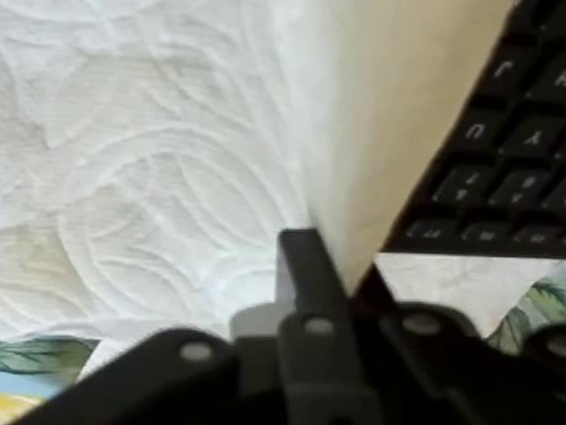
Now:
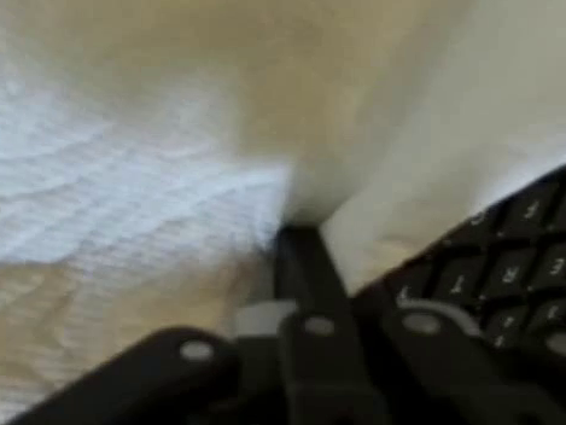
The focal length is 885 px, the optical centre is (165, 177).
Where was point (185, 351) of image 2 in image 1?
on the gripper
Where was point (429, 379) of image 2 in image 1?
on the gripper
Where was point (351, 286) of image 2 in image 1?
on the gripper
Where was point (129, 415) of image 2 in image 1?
on the gripper
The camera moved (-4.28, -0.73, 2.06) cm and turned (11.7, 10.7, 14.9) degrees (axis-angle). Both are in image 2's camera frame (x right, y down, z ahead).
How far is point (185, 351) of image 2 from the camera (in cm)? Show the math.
In image 1: it moves with the camera, so can't triangulate
Depth by eye ≈ 11.8 cm
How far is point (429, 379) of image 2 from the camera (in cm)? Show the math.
In image 1: it moves with the camera, so can't triangulate
Depth by eye ≈ 11.3 cm
